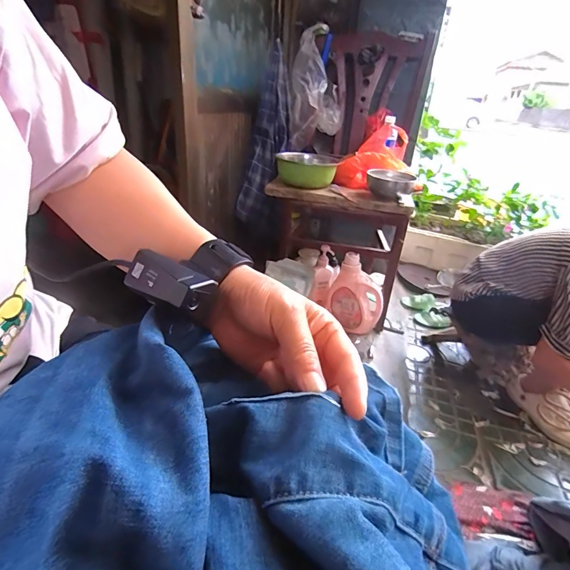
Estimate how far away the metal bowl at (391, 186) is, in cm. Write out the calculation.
Endpoints: (366, 181), (414, 187)
Physical span: about 14.5 cm
Apparent span = sqrt((414 - 366)^2 + (187 - 181)^2) = 48 px
Focal length: about 360 px
Distance = focal length * physical span / apparent span = 360 * 14.5 / 48 = 108.8 cm
